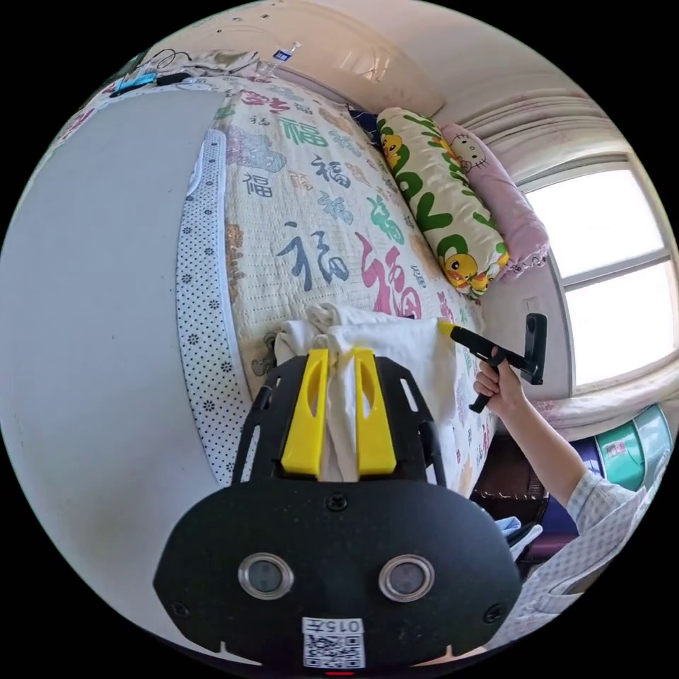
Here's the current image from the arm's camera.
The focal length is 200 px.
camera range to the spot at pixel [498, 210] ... 19.5 inches
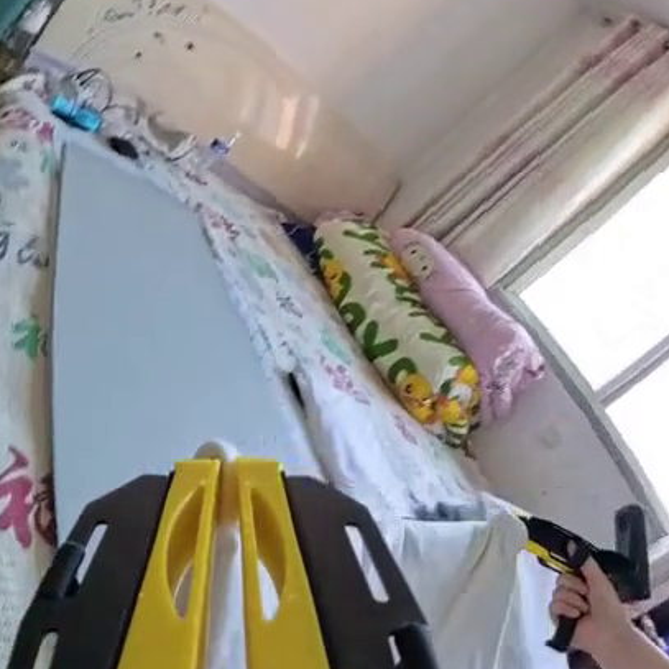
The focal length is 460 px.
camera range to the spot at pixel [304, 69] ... 75.0 inches
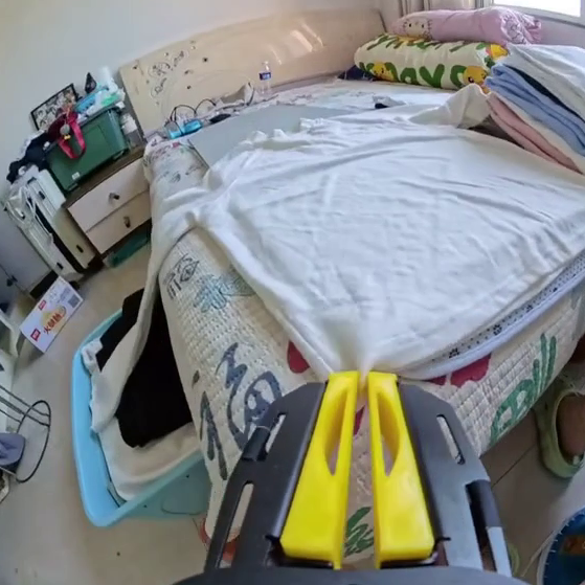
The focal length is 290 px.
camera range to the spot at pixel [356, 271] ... 9.5 inches
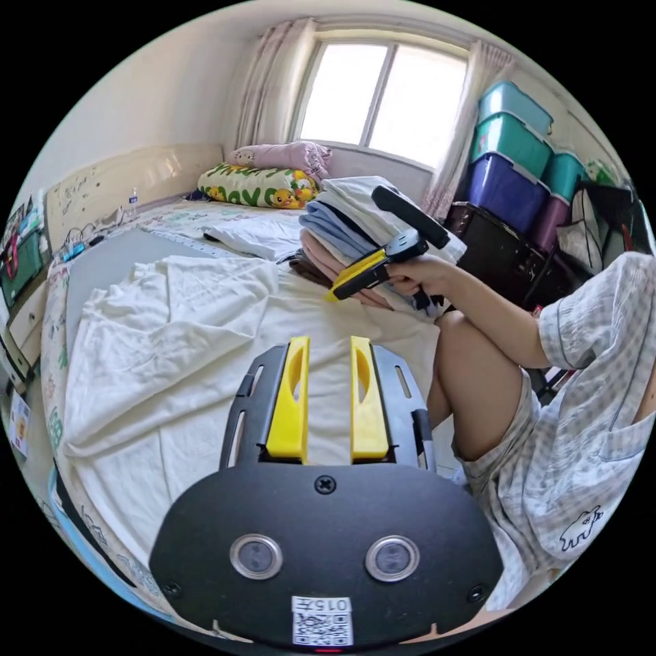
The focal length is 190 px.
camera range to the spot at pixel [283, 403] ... 3.0 inches
